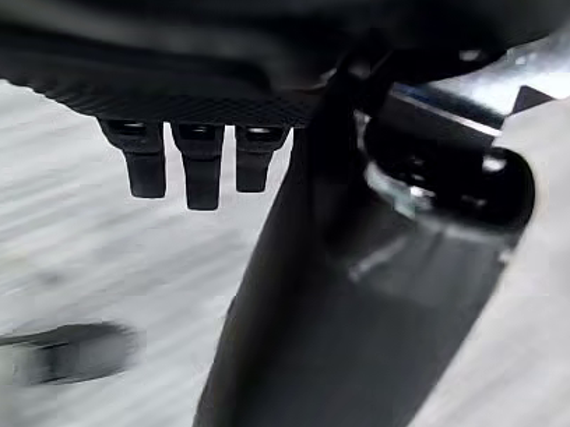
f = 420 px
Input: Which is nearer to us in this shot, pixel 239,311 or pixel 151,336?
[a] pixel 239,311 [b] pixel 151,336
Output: a
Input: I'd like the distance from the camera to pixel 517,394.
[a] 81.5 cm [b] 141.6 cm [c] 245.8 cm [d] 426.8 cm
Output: a
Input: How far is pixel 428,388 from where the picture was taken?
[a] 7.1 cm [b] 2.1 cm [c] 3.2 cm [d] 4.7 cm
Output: a
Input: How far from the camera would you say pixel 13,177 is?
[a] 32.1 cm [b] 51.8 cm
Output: b
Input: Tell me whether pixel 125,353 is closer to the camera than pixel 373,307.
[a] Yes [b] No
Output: b
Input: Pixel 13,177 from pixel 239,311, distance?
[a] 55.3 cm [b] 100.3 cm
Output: a
